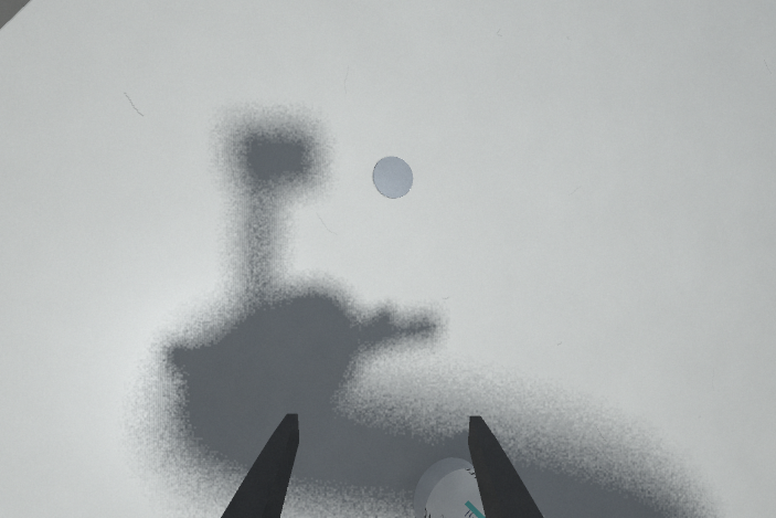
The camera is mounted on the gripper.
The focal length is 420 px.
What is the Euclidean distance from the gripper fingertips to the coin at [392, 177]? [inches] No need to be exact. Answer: 6 inches
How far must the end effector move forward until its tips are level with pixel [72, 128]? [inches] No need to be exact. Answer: 4 inches
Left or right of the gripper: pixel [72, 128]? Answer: Left
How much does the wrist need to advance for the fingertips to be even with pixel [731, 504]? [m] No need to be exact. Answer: 0.14 metres
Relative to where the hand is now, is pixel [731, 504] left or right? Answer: Right
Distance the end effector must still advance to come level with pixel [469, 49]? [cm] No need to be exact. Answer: 18 centimetres
